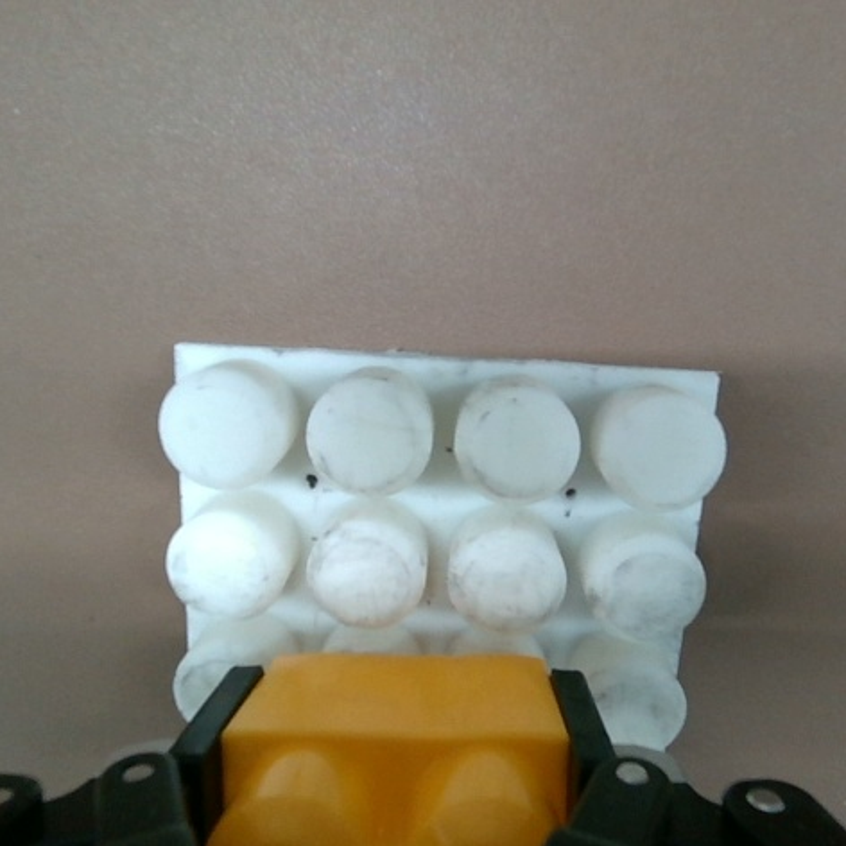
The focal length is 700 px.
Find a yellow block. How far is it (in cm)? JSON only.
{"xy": [355, 753], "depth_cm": 12.1}
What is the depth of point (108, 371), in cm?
16.8
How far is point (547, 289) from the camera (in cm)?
16.2
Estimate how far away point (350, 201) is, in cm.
15.8
